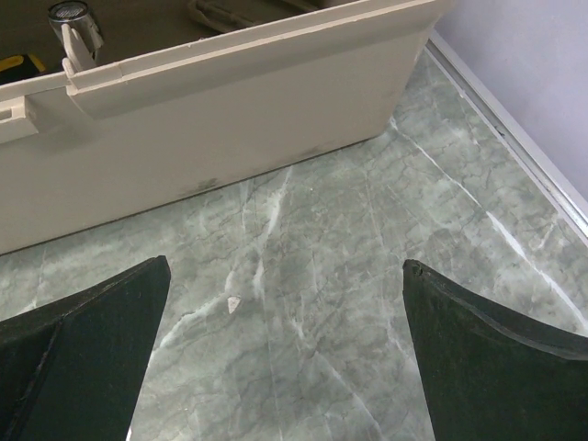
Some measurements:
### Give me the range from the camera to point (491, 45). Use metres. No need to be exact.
0.31 metres

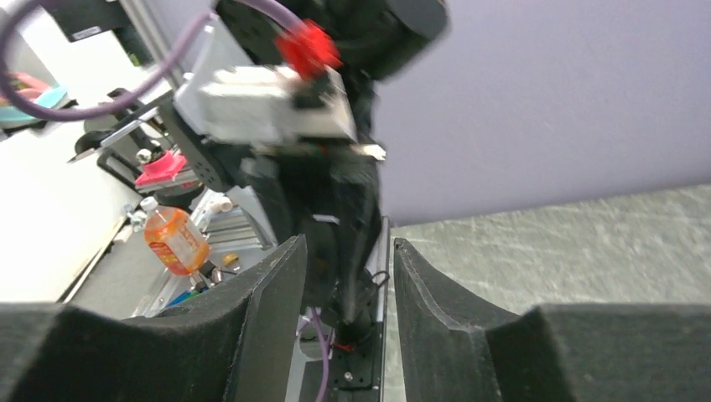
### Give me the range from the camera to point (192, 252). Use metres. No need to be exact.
0.86 metres

